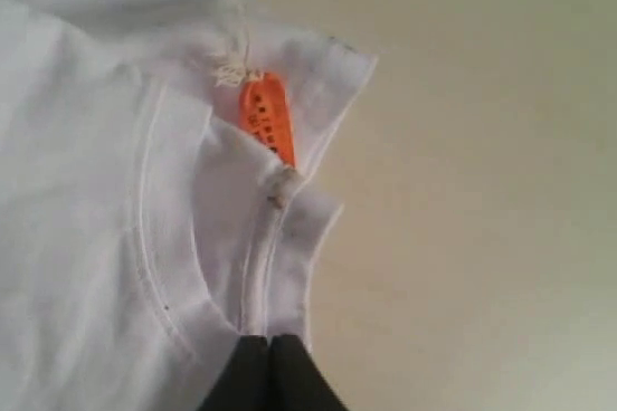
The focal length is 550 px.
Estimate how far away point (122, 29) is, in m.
0.209
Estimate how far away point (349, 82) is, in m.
0.216
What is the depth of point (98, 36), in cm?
20.5
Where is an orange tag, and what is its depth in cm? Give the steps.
Pixel: (265, 120)
Edge pixels: (239, 124), (289, 118)
Size in the image = sqrt((289 - 239)^2 + (124 - 118)^2) = 50 px
True size ≈ 1.9 cm
Depth = focal length * true size / size in the image = 550 * 1.9 / 50 = 20.9 cm
